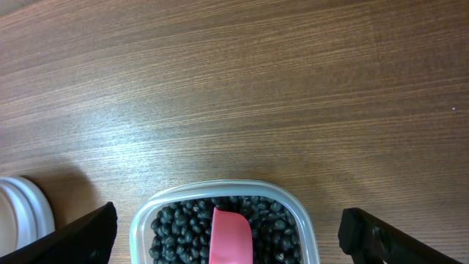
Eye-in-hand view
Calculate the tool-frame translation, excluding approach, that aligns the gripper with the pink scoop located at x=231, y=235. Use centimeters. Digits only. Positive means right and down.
[-0.1, 8.6]
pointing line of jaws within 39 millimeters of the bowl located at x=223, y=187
No
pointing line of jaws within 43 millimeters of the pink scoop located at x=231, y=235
No
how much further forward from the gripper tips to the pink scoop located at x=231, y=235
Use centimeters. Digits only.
6.9
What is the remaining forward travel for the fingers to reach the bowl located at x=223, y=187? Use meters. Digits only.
0.088
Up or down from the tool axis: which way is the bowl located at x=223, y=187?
down
